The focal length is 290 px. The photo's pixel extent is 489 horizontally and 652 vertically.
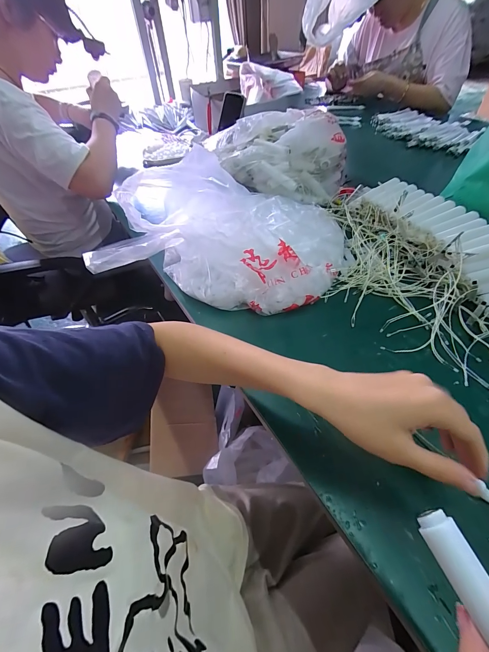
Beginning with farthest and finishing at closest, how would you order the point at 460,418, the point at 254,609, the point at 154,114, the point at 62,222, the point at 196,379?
the point at 154,114 > the point at 62,222 > the point at 254,609 > the point at 196,379 > the point at 460,418

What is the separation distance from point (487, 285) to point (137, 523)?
50.8 cm

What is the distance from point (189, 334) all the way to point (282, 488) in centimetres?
42.1

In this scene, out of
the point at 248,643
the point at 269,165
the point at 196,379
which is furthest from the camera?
the point at 269,165

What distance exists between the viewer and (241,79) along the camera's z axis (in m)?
0.859

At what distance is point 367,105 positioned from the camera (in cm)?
102.3

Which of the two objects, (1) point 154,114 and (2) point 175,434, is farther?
(1) point 154,114

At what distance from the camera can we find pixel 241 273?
431 mm

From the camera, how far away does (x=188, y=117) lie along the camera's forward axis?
111.0cm

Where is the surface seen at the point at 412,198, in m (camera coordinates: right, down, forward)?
(0.292, -0.222, 0.500)

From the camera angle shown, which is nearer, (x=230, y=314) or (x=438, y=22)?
(x=230, y=314)

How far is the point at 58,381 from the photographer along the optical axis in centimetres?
21.1

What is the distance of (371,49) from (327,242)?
3.401ft

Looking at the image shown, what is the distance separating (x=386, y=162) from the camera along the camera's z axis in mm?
806

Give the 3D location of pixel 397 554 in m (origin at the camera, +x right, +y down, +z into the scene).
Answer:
(0.131, 0.195, 0.245)

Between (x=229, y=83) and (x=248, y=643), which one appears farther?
(x=229, y=83)

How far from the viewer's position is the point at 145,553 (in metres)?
0.226

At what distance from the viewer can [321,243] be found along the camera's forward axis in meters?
0.465

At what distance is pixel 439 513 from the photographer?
6.49 inches

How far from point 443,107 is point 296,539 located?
1318mm

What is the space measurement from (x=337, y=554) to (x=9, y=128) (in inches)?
40.36

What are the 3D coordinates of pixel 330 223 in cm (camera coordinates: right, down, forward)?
(15.4, -18.3, 51.3)

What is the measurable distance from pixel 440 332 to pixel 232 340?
0.289m
